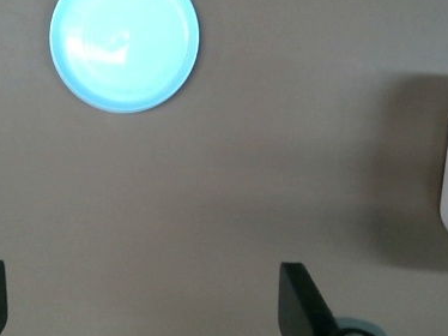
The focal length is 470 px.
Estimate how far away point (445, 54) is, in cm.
59.4
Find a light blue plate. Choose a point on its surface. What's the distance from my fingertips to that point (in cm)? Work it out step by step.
Where the fingertips would meet: at (142, 289), depth ≈ 16.4 cm
Light blue plate: at (123, 24), depth ≈ 58.8 cm
Forward = object depth − fingertip depth = 58.8 − 16.4 = 42.4 cm
Right of the fingertips ≈ -5.0 cm
Down from the fingertips ≈ -17.4 cm
Total distance = √(forward² + right² + down²) = √(42.4² + (-5.0)² + (-17.4)²) = 46.1 cm
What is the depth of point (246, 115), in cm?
59.8
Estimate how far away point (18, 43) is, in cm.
59.2
